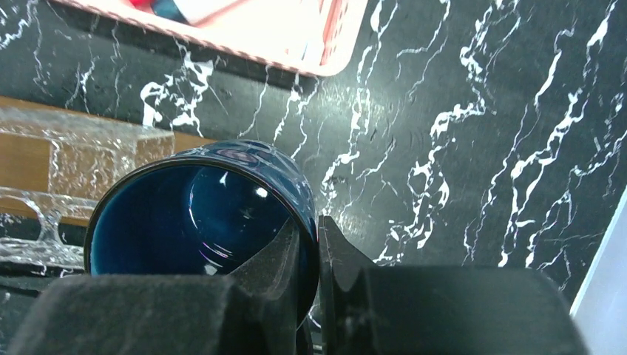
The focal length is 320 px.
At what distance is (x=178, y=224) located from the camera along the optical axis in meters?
0.17

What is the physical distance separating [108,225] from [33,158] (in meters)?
0.22

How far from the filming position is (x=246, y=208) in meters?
0.18

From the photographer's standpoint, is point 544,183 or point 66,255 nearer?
point 66,255

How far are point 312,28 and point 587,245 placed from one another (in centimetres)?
40.6

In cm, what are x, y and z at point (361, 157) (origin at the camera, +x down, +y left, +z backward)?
(-2.4, -4.9, -33.3)

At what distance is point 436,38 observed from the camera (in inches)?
12.56

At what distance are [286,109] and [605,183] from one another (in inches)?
14.86

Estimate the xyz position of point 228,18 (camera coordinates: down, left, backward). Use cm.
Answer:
(-14.8, 7.8, -29.1)

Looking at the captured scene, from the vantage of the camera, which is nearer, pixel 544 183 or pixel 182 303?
pixel 182 303

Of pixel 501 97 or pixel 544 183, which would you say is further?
pixel 544 183

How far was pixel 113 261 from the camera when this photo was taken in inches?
5.11

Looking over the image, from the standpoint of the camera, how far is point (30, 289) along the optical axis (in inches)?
12.76

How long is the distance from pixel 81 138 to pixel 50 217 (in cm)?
5.8

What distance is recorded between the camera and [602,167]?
14.38 inches

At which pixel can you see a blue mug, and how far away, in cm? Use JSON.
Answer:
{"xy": [200, 214], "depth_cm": 17.8}

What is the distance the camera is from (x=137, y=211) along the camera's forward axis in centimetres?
13.8

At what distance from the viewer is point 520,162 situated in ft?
1.16
